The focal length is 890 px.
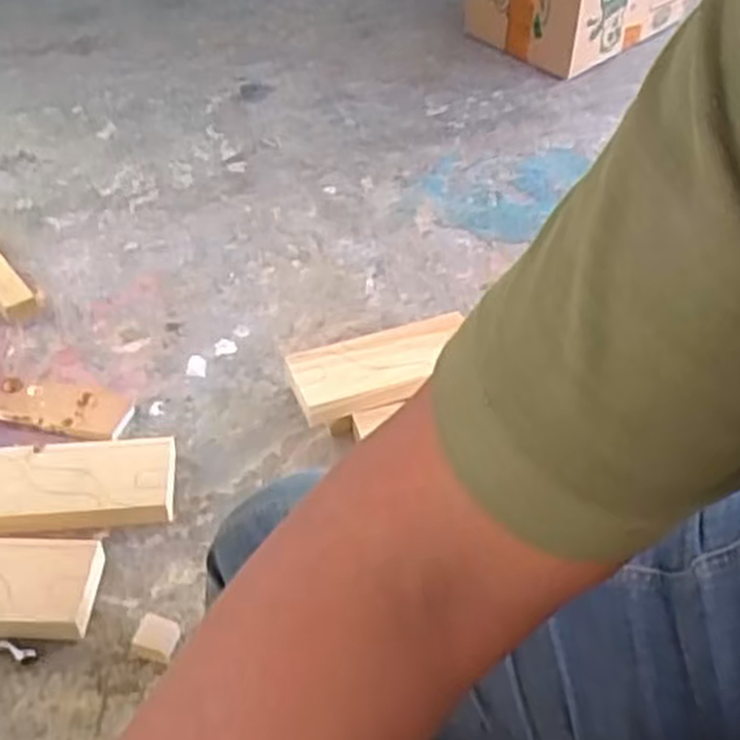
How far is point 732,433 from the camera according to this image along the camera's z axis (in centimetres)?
24.7

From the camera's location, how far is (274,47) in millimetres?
1321

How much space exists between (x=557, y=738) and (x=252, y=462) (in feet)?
1.406

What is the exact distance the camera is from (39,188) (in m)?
1.108

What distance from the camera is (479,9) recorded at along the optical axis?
1.188m

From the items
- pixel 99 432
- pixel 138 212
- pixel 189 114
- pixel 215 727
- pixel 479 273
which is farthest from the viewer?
pixel 189 114

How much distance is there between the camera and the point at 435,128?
3.776 ft

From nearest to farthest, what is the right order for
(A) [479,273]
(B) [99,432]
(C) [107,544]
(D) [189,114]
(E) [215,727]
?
(E) [215,727]
(C) [107,544]
(B) [99,432]
(A) [479,273]
(D) [189,114]

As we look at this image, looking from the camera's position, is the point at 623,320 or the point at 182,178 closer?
the point at 623,320

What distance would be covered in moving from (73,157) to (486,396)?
3.325 feet

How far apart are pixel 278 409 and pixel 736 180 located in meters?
0.659

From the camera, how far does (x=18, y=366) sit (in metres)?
0.882

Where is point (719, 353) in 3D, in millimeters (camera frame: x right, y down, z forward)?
(92, -4, 234)

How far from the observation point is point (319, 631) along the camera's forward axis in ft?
0.992

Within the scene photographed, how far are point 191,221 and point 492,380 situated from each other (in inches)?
33.01

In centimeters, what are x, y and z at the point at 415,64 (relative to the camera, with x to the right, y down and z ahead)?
(6.4, -42.8, 124.6)

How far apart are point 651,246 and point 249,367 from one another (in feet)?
2.231

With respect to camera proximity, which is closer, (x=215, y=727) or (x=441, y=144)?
(x=215, y=727)

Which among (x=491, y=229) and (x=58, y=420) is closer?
(x=58, y=420)

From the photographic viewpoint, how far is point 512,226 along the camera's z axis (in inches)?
39.79

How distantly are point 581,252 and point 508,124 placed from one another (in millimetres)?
952

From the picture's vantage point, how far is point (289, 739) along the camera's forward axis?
0.304 m

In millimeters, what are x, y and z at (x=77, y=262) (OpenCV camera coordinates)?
(-326, -120, 1000)
